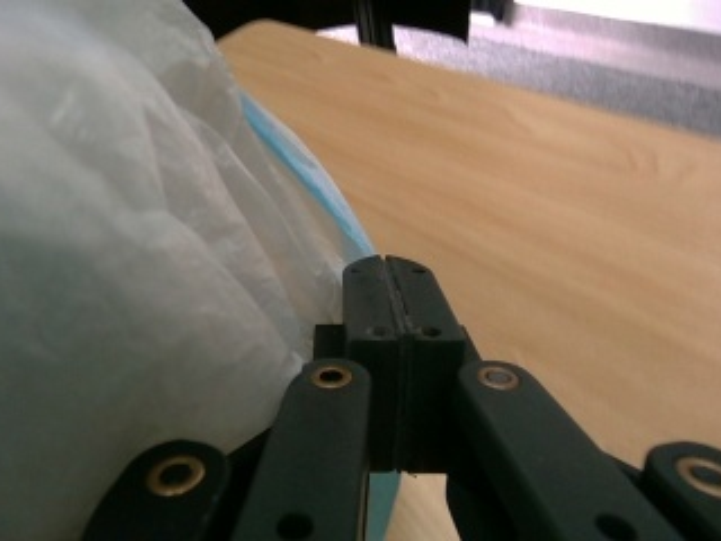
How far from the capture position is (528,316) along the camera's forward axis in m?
0.248

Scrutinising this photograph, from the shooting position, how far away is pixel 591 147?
32.2 centimetres

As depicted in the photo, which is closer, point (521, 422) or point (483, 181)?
point (521, 422)

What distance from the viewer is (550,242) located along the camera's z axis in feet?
0.908

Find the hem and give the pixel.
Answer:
(316, 188)

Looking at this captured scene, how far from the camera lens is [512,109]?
0.363 metres

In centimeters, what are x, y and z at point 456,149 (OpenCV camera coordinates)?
(6.6, -8.4, 34.2)

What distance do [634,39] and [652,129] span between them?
1.464 m

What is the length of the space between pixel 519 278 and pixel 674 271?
0.246 ft

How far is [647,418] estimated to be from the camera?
0.680 ft

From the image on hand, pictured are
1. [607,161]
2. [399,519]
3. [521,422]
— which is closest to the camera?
[521,422]

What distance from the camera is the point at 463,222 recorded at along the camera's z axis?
0.973 feet

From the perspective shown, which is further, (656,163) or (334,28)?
(334,28)

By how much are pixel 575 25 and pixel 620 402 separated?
5.626ft

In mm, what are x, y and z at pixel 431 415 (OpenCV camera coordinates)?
(11, 24, 80)

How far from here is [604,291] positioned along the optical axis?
0.822 feet

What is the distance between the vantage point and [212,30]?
1.211 meters
